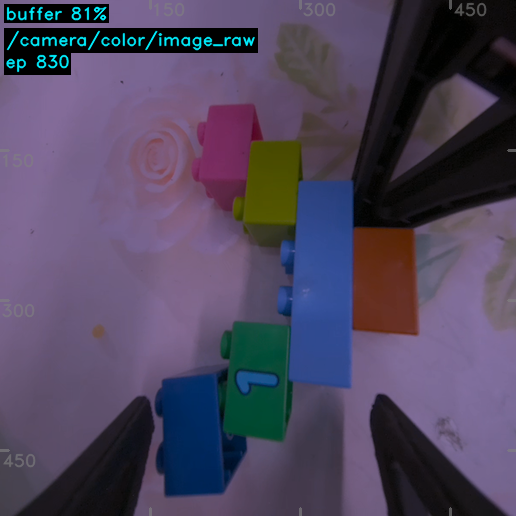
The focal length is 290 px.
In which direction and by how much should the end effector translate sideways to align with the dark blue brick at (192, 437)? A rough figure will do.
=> 1 inch left, approximately.
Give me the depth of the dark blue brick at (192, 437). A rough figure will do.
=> Around 4 inches.
